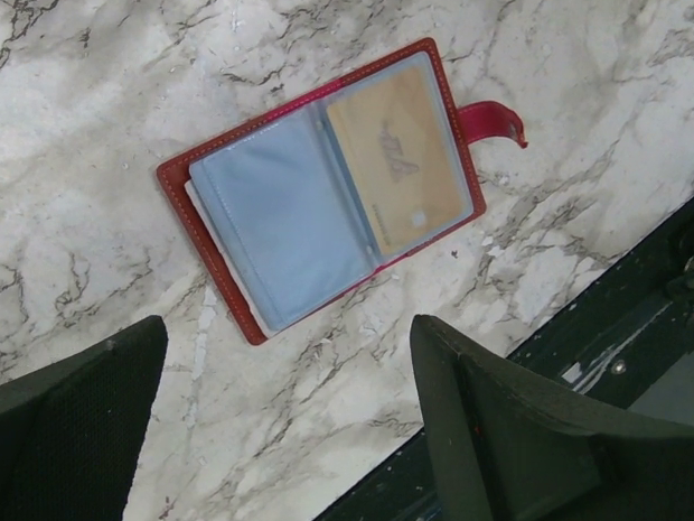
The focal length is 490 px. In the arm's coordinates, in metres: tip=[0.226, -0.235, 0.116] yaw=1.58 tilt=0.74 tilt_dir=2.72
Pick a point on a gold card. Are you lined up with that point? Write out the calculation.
Gold card: at (387, 123)
Going straight down, the gripper lands at: (223, 263)
Gap right in the image ≈ 0.086 m
Gap up in the image ≈ 0.067 m
Image right, in the arm's axes = (cos(yaw), sin(yaw)) = (cos(1.58), sin(1.58)) = (-0.009, 1.000)
Image up, in the arm's axes = (-sin(yaw), cos(yaw)) = (-1.000, -0.009)
Move = gap right · image right + gap up · image up = 0.086 · (-0.009, 1.000) + 0.067 · (-1.000, -0.009) = (-0.068, 0.085) m
Target = tip + move = (0.226, -0.235) + (-0.068, 0.085) = (0.158, -0.150) m
Length of the move = √((-0.068)² + 0.085²) = 0.109 m
Lined up (within 0.02 m)? 0.109 ≥ 0.02, so no
